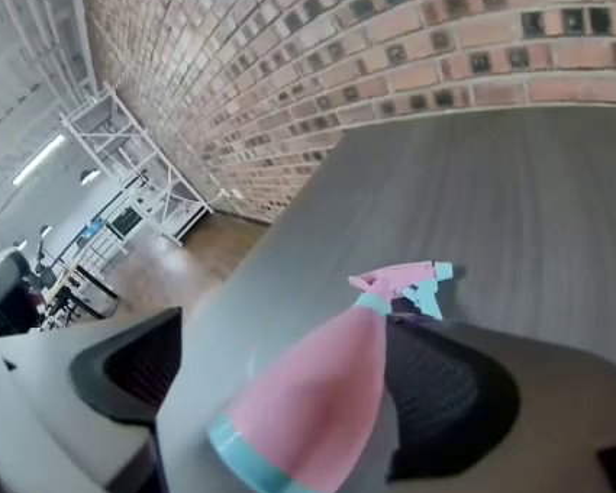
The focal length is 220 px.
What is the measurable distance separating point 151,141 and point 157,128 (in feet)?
1.45

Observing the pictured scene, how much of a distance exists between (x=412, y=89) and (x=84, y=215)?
4599mm

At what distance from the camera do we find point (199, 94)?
85.0cm

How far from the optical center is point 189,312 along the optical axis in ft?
5.00

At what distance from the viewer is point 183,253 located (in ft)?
7.00

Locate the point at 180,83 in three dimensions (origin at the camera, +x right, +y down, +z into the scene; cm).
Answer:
(-68.8, -87.7, 85.1)

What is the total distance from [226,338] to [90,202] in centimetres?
437.7

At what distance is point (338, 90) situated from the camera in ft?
1.63

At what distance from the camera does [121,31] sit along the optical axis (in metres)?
0.67

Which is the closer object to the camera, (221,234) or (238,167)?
(238,167)

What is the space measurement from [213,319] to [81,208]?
169.77 inches

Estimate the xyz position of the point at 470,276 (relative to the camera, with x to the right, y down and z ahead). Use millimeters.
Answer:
(151, 32, 185)

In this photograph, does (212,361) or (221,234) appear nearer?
(212,361)

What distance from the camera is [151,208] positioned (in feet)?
7.87

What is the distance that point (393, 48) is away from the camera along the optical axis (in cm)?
33.9

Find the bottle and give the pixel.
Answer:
(315,406)

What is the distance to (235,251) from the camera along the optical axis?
68.00 inches

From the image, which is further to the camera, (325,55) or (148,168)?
(148,168)
